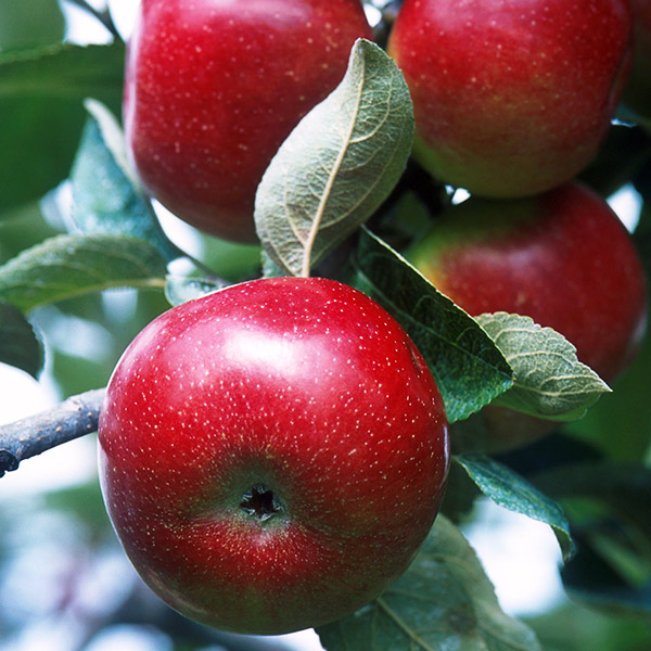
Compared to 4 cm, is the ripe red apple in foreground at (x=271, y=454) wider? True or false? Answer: True.
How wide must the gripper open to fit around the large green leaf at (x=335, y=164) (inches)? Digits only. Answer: 1.1
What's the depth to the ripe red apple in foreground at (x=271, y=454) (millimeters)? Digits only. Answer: 296
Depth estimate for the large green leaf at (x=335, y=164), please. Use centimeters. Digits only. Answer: 34.6
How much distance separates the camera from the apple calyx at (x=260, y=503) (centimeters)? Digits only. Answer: 31.0
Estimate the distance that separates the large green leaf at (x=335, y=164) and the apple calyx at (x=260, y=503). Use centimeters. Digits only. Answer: 8.8
